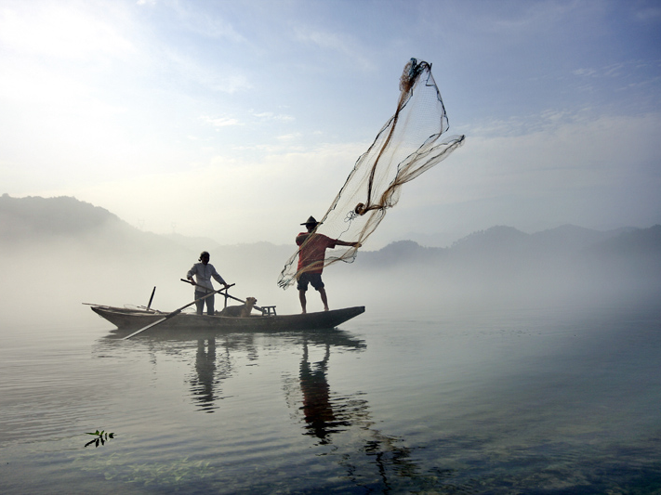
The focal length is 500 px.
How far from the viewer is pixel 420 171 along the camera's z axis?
9.57m

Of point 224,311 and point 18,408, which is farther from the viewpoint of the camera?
point 224,311

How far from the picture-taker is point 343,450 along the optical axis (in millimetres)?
5082

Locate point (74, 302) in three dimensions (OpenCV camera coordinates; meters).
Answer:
(-27.55, 5.92, 53.27)

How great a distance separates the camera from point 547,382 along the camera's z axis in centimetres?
870

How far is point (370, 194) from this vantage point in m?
10.1

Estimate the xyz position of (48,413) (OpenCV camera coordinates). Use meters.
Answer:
(-3.91, 2.31, 6.86)

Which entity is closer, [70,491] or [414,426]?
[70,491]

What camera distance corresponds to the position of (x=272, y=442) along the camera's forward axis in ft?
17.7

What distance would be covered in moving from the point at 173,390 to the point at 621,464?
6358mm

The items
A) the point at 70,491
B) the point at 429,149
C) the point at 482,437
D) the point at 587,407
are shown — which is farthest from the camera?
the point at 429,149

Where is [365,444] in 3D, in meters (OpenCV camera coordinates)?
(0.38, 2.10, 5.28)

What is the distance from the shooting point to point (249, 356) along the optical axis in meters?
11.8

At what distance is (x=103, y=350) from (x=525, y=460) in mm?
11793

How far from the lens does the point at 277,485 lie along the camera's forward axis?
4.31 m

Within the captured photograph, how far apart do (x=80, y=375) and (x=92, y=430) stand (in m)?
4.25

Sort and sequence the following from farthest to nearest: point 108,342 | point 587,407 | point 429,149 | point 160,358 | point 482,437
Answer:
point 108,342 > point 160,358 > point 429,149 > point 587,407 > point 482,437

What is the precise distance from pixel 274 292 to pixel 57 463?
70700 millimetres

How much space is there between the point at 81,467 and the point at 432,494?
3296mm

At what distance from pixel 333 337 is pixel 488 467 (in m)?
10.6

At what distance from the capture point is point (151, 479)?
176 inches

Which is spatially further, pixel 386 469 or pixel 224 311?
pixel 224 311

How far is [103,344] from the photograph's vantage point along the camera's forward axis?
587 inches
